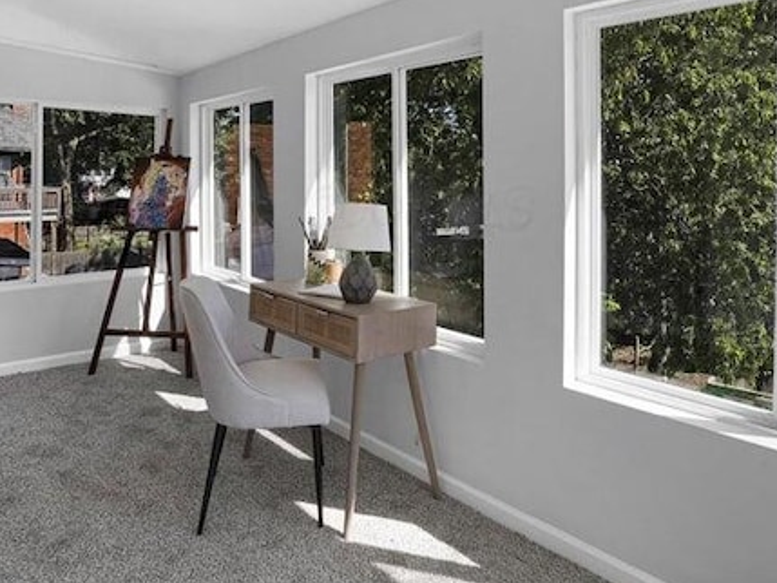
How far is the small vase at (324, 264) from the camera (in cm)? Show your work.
Edge pixels: (305, 266), (343, 266)
Real span ≈ 19.6 cm
Span in pixels = 343 - 305 = 38 px
Focal length ≈ 640 px
Distance from the camera = focal length * real span / span in pixels = 640 * 19.6 / 38 = 330.1 cm
